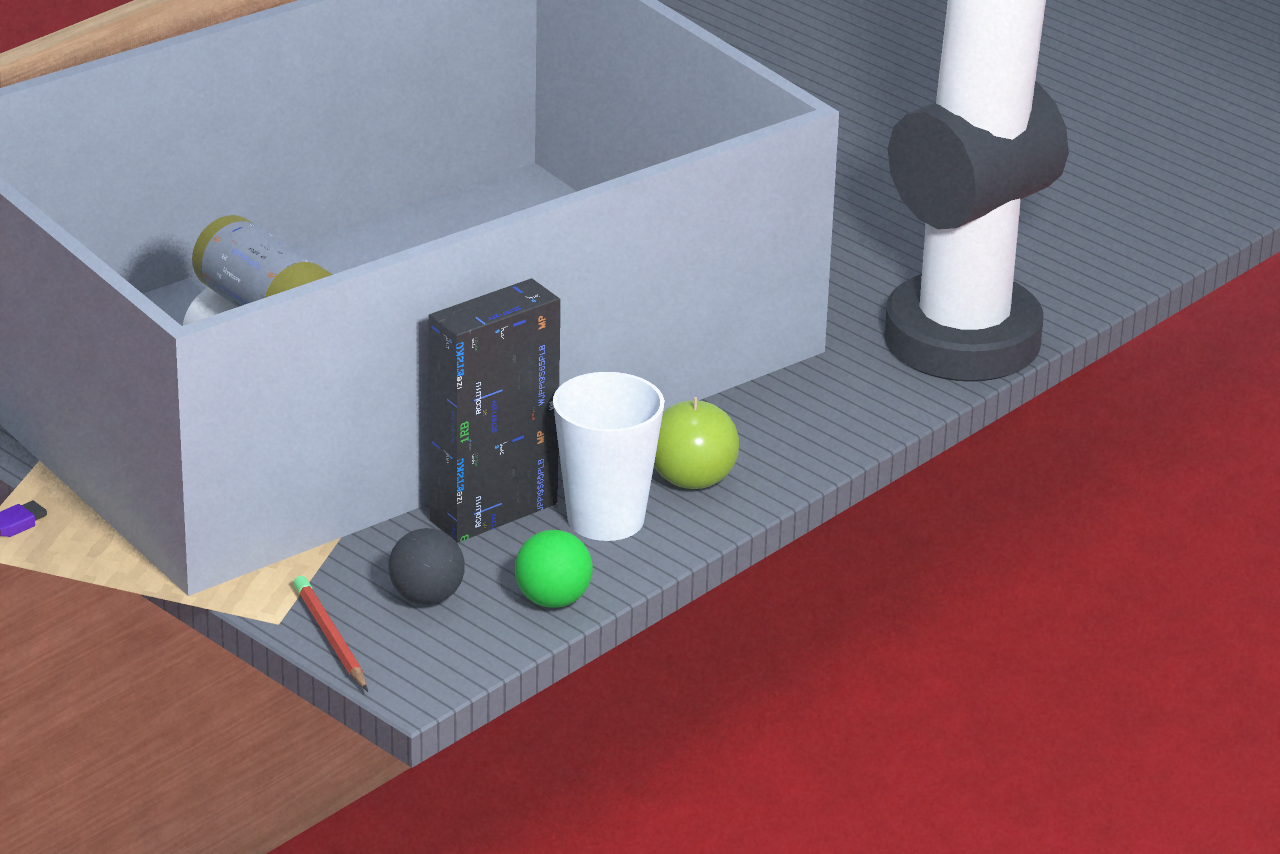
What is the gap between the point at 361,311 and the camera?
2746 millimetres

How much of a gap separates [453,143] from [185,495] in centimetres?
63.3

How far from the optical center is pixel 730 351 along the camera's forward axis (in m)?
3.008

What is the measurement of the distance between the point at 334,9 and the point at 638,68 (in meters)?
0.256

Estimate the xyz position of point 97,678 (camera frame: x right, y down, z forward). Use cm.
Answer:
(-52.1, 24.2, 364.3)

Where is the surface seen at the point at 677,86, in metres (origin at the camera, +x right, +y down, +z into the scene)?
(0.031, -0.279, 3.109)

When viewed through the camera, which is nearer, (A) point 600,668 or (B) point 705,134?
(B) point 705,134

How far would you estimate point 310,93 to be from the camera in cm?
313.6

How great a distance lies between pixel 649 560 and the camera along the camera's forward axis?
2.822 meters

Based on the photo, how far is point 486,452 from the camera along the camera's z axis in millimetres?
2809

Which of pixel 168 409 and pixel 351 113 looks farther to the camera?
pixel 351 113

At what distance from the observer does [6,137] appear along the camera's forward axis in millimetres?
2967

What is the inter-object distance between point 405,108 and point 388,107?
1.8 centimetres

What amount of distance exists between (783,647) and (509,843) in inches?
18.38

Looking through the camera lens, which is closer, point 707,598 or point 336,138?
point 336,138

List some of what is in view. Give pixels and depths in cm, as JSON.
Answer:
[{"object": "box", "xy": [493, 409], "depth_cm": 279.3}]

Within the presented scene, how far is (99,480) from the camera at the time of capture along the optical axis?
283.4 cm

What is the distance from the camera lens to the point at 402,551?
2740mm
